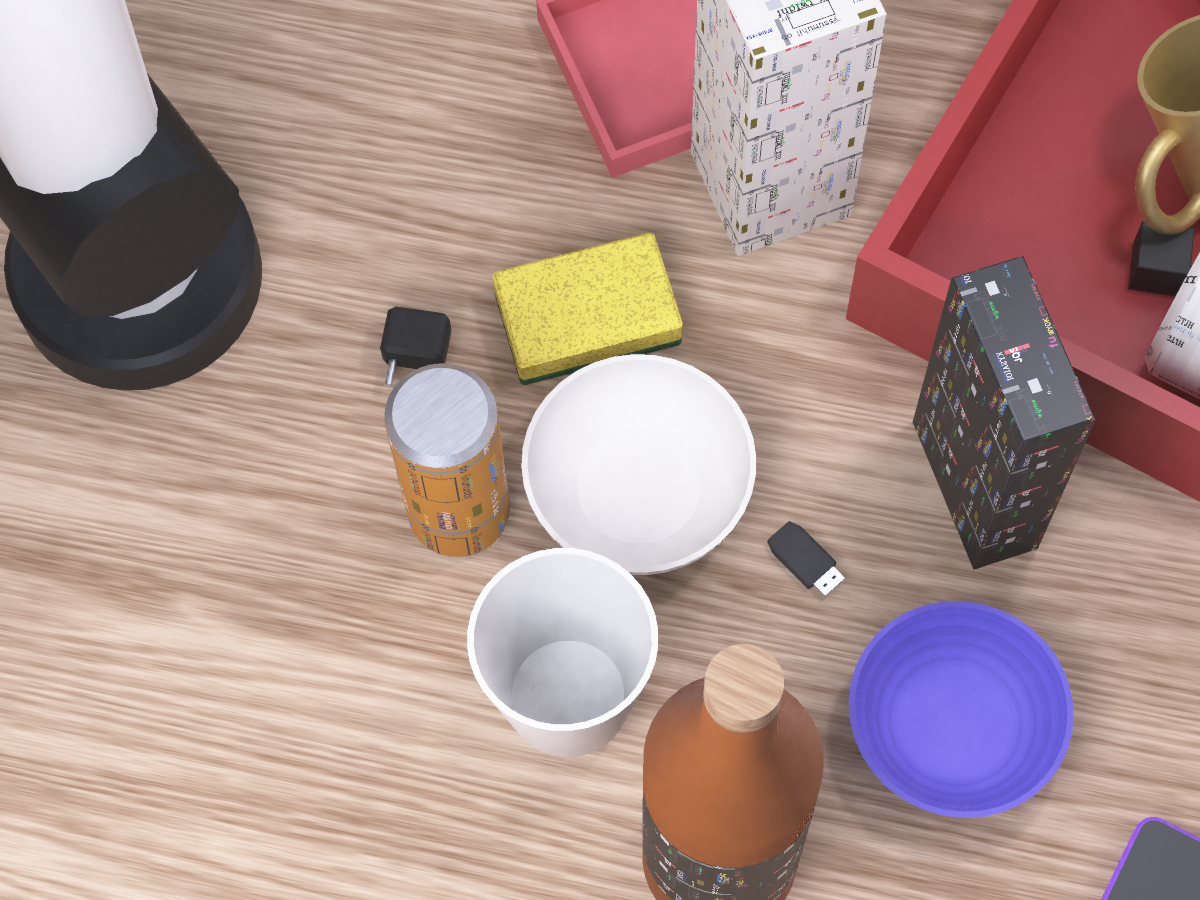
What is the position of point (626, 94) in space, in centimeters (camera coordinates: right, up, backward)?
(1.5, 19.7, -136.8)

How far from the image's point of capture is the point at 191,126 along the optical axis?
136.8cm

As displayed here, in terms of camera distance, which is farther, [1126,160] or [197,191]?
[1126,160]

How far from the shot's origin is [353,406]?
130.5 centimetres

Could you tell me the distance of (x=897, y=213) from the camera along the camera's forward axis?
1.258m

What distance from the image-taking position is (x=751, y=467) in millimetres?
1248

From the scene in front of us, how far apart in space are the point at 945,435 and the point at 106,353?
43.2 centimetres

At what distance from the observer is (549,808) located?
1.223m

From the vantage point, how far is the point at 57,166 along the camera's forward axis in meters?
1.137

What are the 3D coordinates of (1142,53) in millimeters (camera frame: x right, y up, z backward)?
(301, 220, -1374)

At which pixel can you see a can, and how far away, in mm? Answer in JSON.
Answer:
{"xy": [449, 459], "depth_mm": 1150}

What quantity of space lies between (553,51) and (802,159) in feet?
0.635

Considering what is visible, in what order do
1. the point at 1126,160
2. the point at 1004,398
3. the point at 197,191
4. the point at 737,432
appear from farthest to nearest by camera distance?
the point at 1126,160 > the point at 737,432 > the point at 197,191 > the point at 1004,398

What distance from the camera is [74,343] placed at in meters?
1.282

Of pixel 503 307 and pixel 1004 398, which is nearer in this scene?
pixel 1004 398

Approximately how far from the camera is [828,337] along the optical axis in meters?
1.315

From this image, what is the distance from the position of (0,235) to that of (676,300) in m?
0.369

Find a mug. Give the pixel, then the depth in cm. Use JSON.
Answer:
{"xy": [1178, 130], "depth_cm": 125.7}

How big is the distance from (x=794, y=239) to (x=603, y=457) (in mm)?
164
